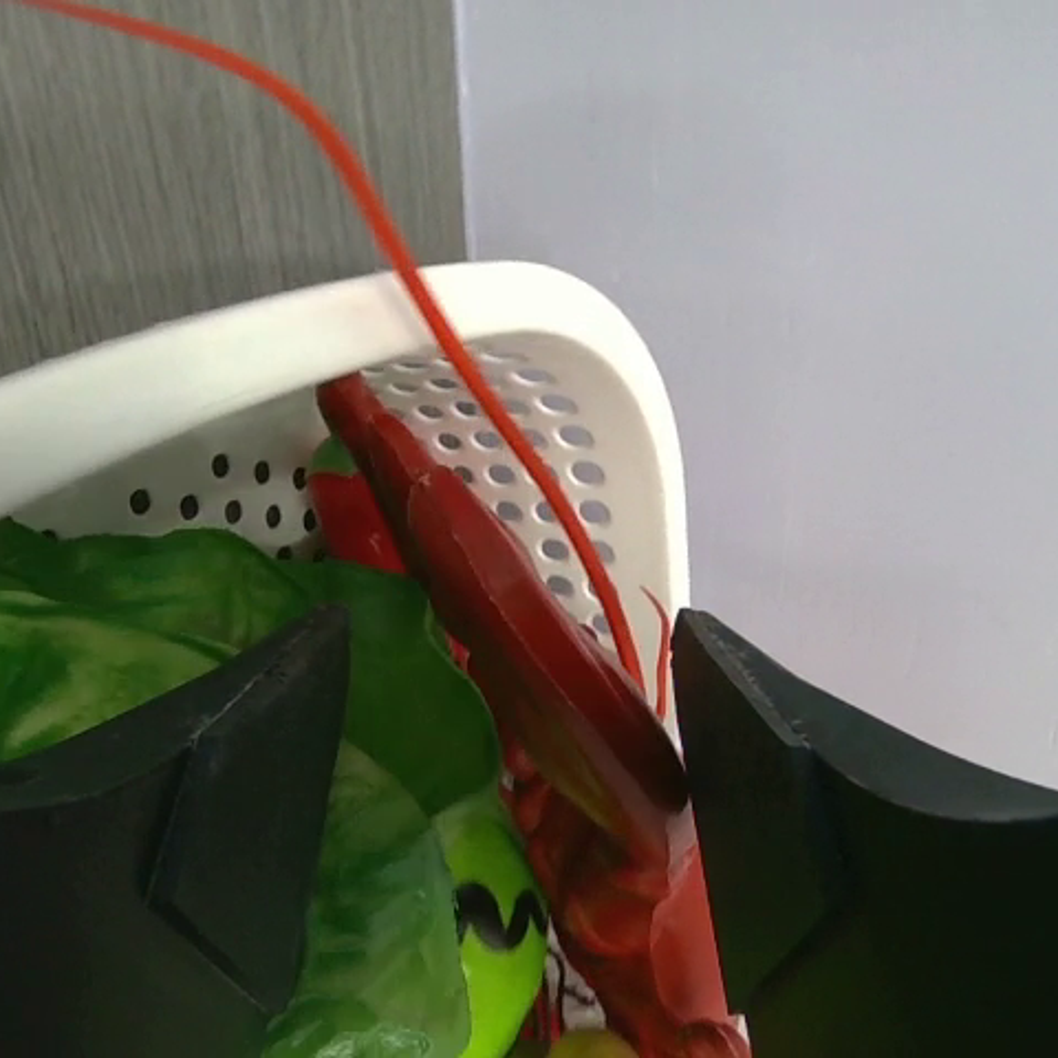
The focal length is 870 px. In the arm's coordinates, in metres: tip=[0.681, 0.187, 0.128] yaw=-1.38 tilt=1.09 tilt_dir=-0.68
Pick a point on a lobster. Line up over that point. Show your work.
Lobster: pixel (512, 622)
Spot straight below the gripper: (339, 587)
Gap right in the picture ~ -0.016 m (as if seen from straight overhead; perspective puts the point's pixel right of the landing spot)
Gap up in the picture ~ 0.009 m (as if seen from straight overhead; perspective puts the point's pixel below the landing spot)
Picture right, in the arm's axes = (cos(yaw), sin(yaw)) = (cos(-1.38), sin(-1.38)) = (0.190, -0.982)
Picture up, in the arm's axes = (-sin(yaw), cos(yaw)) = (0.982, 0.190)
Move = gap right * picture right + gap up * picture up = -0.016 * (0.190, -0.982) + 0.009 * (0.982, 0.190) = (0.006, 0.017) m
New position = tip + move = (0.681, 0.187) + (0.006, 0.017) = (0.687, 0.204) m
Length of the move = sqrt(0.006**2 + 0.017**2) = 0.018 m
Lined up to begin with (within 0.02 m)? 0.018 < 0.02, so yes
